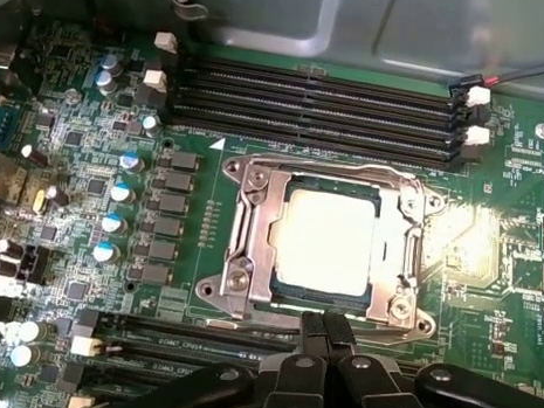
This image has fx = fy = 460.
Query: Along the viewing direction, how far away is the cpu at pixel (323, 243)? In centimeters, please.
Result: Roughly 19.5 centimeters.
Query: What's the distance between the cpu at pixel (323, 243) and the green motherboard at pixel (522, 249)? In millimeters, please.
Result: The distance is about 92 millimeters.
